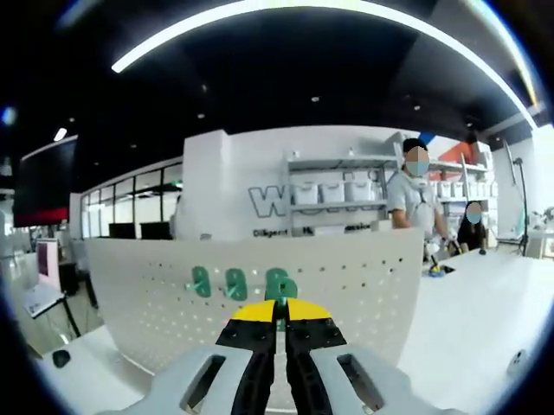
**Question:** Tell me the distance from the camera to the surface at [146, 201].
**Answer:** The z-distance from the camera to the surface at [146, 201] is 3.5 metres.

**Question:** The surface at [275, 176] farther than the green hook at pixel [280, 285] by?
**Answer:** The extra depth of the surface at [275, 176] over the green hook at pixel [280, 285] is 2.6 metres.

**Question:** Is it the surface at [325, 226] or the upright pegboard at pixel [346, 285] that's farther from the camera?
**Answer:** In terms of distance to the camera, between the surface at [325, 226] and the upright pegboard at pixel [346, 285] the larger belongs to the surface at [325, 226].

**Question:** quick q: the surface at [202, 182] under 4.4 metres from the cam?
**Answer:** yep

**Question:** Is the separation between the surface at [393, 106] and the camera under 4 metres?
**Answer:** yep

**Question:** Camera distance of the surface at [321, 193]?
**Answer:** The camera sees the surface at [321, 193] at a depth of 2.1 metres.

**Question:** I want to know how far the surface at [372, 108] is from the camera.
**Answer:** The camera's distance to the surface at [372, 108] comes out to 2.1 metres.

